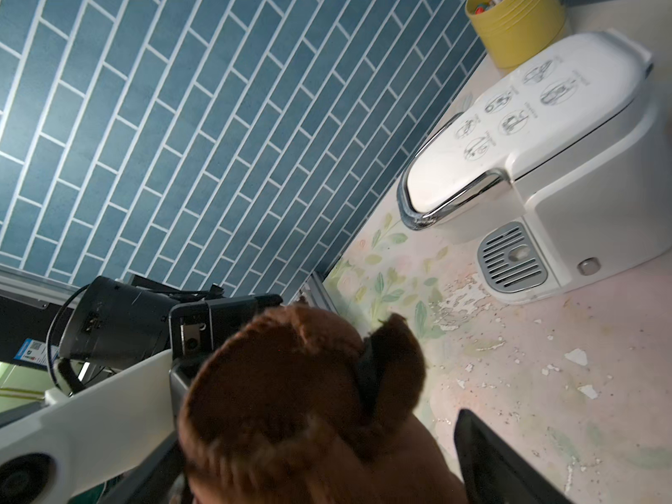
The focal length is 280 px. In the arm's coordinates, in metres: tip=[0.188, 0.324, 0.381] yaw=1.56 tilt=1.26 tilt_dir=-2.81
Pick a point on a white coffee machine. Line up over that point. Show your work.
White coffee machine: pixel (525, 130)
Spot straight below the gripper: (580, 474)
Gap right in the image ≈ 0.101 m, ignoring height (the point only appears left of the landing spot because of the viewpoint)
Gap up in the image ≈ 0.200 m
Image right, in the arm's axes = (cos(yaw), sin(yaw)) = (cos(1.56), sin(1.56)) = (0.011, 1.000)
Image up, in the arm's axes = (-sin(yaw), cos(yaw)) = (-1.000, 0.011)
Move = gap right · image right + gap up · image up = 0.101 · (0.011, 1.000) + 0.200 · (-1.000, 0.011) = (-0.199, 0.103) m
New position = tip + move = (0.188, 0.324) + (-0.199, 0.103) = (-0.011, 0.427) m
Distance to move = √((-0.199)² + 0.103²) = 0.224 m
Lined up already (within 0.02 m)? 0.224 ≥ 0.02, so no
